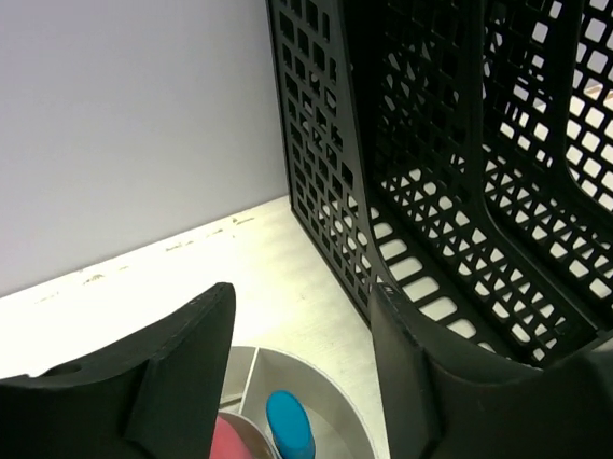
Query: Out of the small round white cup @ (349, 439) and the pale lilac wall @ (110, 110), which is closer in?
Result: small round white cup
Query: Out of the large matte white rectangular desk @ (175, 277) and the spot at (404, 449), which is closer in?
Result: spot at (404, 449)
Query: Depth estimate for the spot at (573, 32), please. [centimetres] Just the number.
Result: 26.5
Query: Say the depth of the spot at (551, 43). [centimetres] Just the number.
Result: 28.2
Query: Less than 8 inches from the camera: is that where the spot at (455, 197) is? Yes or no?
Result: No.
